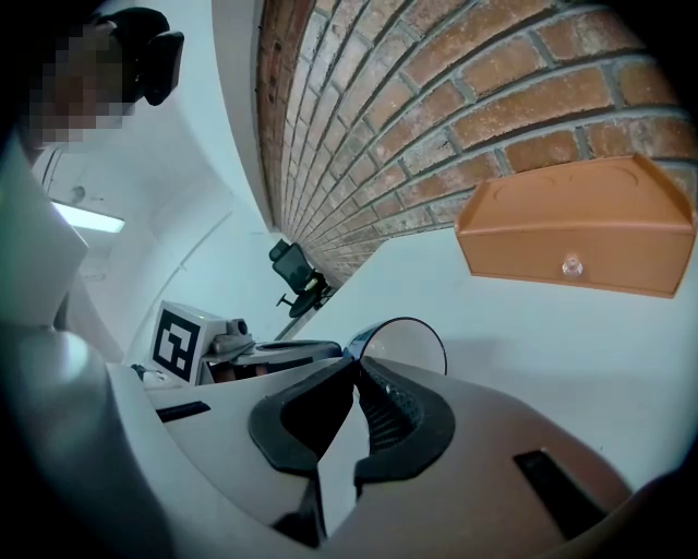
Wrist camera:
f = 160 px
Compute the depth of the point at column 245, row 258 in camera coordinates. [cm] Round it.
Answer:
226
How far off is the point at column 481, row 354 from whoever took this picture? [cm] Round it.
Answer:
12
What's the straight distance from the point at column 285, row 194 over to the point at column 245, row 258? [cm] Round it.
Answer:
184
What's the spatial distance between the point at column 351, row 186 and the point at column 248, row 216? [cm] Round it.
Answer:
252
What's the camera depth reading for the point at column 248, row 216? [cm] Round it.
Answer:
222
